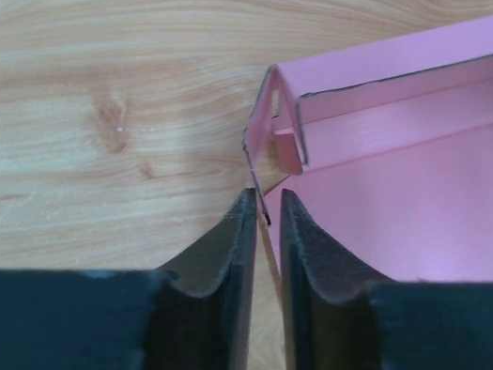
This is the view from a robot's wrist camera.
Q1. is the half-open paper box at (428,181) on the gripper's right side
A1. yes

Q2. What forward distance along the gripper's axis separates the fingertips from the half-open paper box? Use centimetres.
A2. ~4.1 cm

